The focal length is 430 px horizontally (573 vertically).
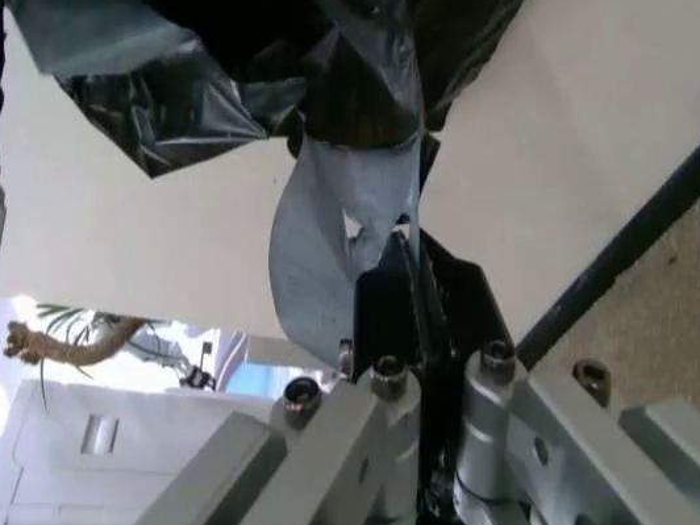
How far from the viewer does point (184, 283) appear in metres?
0.61

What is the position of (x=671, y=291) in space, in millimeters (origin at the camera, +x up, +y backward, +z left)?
(-27, -514, -400)

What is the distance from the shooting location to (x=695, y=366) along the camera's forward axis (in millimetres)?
477

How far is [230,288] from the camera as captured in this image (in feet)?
2.03

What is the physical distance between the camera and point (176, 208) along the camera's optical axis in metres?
0.51

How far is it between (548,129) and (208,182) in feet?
1.22

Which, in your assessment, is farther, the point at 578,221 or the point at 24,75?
the point at 578,221

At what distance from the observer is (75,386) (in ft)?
3.76

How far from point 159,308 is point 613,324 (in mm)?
661

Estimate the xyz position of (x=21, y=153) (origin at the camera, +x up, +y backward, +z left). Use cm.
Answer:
(8.6, -45.1, 34.4)

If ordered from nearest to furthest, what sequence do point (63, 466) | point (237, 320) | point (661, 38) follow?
1. point (661, 38)
2. point (237, 320)
3. point (63, 466)

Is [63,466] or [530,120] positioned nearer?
[530,120]

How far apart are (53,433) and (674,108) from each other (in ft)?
4.41

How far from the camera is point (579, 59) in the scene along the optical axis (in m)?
0.38

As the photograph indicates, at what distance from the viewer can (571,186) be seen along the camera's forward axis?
0.49 metres

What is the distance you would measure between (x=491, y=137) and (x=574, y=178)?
0.12 metres

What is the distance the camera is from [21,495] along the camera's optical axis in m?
1.03

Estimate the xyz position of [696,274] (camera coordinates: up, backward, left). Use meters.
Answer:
(-0.011, -0.488, -0.410)

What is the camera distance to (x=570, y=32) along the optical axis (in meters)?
0.37

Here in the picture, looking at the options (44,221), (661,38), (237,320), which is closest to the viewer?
(661,38)

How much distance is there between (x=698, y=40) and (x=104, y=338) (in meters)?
1.20

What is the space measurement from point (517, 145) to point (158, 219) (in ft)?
1.38

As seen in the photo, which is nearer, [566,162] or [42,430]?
[566,162]
